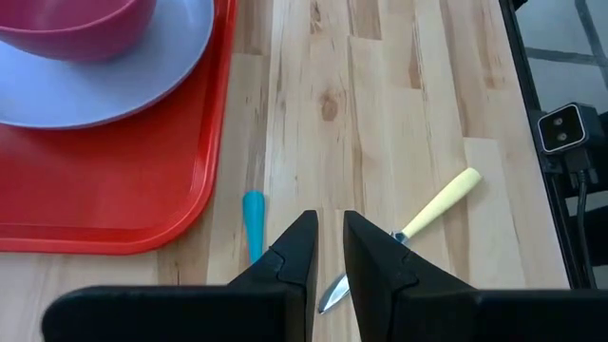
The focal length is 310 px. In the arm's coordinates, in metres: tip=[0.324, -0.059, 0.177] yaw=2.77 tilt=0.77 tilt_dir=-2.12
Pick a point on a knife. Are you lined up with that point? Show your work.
Knife: at (463, 183)
Going straight down, the gripper lands at: (286, 273)
Offset right in the image ≈ 0.176 m
Offset up in the image ≈ 0.087 m
Image right, in the arm's axes = (cos(yaw), sin(yaw)) = (cos(2.77), sin(2.77)) = (-0.932, 0.363)
Image up, in the arm's axes = (-sin(yaw), cos(yaw)) = (-0.363, -0.932)
Move = offset right × image right + offset up × image up = 0.176 × (-0.932, 0.363) + 0.087 × (-0.363, -0.932) = (-0.196, -0.017) m
New position = tip + move = (0.324, -0.059) + (-0.196, -0.017) = (0.128, -0.076) m
Length of the move = √((-0.196)² + (-0.017)²) = 0.197 m
Lined up (within 0.02 m)? 0.197 ≥ 0.02, so no
